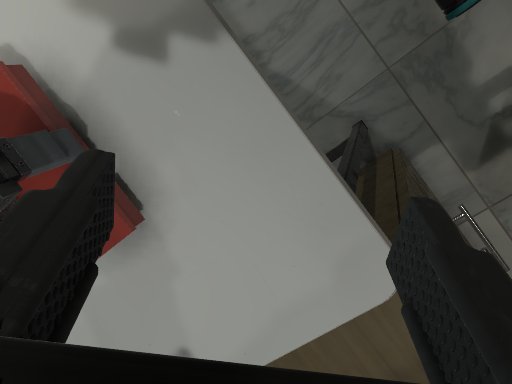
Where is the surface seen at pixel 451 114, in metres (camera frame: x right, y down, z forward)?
(0.440, -0.175, 1.033)

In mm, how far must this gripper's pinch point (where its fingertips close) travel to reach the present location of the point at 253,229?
277

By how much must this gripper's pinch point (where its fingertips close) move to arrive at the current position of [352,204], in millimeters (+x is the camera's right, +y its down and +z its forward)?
(83, 4, 245)

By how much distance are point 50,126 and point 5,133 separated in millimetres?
45

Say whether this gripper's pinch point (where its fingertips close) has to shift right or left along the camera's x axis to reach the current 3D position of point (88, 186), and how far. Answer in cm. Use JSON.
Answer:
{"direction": "left", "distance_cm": 4.6}

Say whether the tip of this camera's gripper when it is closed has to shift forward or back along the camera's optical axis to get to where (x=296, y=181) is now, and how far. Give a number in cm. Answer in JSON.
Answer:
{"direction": "forward", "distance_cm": 25.2}

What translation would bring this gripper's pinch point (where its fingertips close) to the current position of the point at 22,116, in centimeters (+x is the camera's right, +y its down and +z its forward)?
(-20.3, -7.2, 24.3)

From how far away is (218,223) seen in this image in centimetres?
43.7

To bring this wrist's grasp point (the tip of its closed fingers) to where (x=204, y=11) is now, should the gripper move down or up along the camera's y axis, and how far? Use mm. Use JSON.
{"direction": "up", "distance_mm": 157}

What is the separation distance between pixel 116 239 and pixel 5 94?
15.6cm

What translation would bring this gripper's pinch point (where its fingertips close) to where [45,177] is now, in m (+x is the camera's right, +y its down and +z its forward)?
(-0.189, -0.019, 0.255)

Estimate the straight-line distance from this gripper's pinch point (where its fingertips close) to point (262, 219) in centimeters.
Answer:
27.1

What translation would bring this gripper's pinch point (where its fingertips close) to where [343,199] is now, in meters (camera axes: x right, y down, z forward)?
(0.075, 0.000, 0.246)

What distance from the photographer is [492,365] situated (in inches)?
3.62

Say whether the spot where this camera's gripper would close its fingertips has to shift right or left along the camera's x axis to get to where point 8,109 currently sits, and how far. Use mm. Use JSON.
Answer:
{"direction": "left", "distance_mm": 216}

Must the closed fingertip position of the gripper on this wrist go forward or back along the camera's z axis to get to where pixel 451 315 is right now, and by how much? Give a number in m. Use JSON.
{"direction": "back", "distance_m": 0.040}

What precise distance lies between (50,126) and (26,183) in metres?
0.061

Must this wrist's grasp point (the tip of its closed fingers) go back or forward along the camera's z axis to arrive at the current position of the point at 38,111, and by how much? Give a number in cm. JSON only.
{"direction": "forward", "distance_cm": 24.2}

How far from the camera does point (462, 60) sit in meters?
0.997

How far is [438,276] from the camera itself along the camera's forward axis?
0.119 metres
